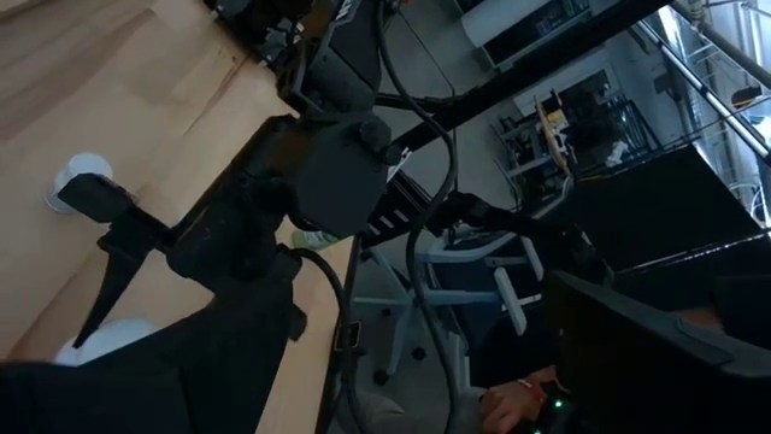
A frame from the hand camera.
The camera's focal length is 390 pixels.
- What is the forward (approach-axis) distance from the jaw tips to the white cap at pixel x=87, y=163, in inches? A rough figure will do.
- ~10 inches.
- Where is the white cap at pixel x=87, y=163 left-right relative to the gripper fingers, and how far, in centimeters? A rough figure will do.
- Left 28 centimeters.
